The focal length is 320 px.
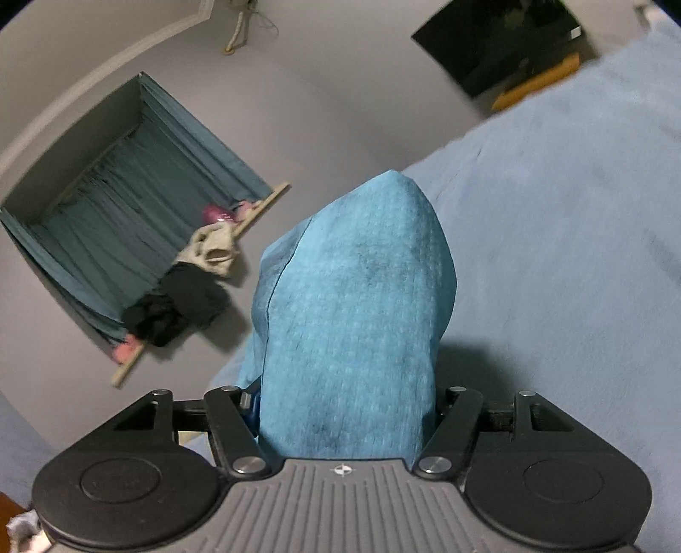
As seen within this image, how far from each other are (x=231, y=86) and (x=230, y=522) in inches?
108.61

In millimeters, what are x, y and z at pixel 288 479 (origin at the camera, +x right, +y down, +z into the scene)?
(-11, 35, 53)

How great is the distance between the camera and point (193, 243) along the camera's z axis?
186.2cm

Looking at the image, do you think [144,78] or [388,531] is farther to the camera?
[144,78]

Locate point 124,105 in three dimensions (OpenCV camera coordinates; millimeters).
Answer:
(-1697, -1483, 1684)

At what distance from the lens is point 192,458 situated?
0.177 ft

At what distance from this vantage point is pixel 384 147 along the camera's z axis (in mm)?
2326

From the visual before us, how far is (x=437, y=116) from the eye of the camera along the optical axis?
181.6 cm

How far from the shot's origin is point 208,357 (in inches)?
70.92

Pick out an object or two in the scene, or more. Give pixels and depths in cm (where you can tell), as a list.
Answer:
- teal cloth (353,306)
- rod (263,209): 208.4 cm
- dark screen (502,43)
- blue blanket (575,255)

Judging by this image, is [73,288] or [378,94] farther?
[378,94]

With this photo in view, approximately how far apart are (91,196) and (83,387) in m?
1.427

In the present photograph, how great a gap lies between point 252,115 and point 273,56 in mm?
689

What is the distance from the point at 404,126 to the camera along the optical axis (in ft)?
6.720

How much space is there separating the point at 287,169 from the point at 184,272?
3.470 feet

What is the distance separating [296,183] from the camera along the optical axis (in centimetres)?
217.5

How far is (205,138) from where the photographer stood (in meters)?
1.955

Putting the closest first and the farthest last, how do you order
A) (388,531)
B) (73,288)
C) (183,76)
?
(388,531) → (73,288) → (183,76)
